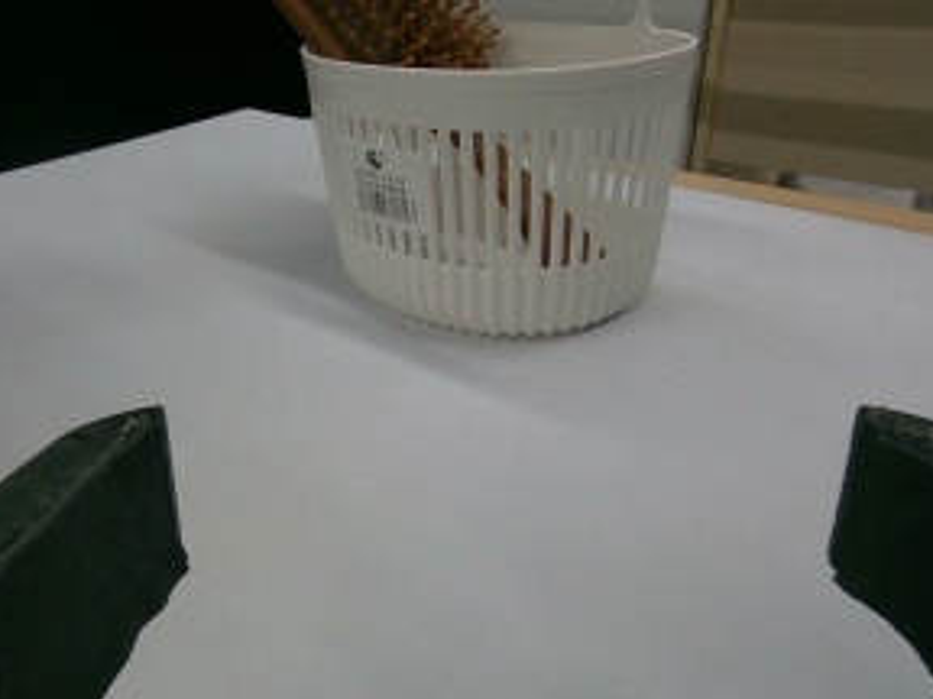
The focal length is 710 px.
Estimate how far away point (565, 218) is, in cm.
25.3
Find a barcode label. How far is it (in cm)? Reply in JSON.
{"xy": [387, 173], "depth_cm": 25.8}
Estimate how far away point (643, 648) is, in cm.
16.2
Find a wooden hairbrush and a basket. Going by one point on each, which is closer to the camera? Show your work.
Wooden hairbrush: pixel (403, 33), depth ≈ 29.4 cm
Basket: pixel (500, 166), depth ≈ 24.2 cm
Comparison: 24.2 < 29.4
Closer to the camera: basket
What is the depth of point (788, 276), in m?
0.320
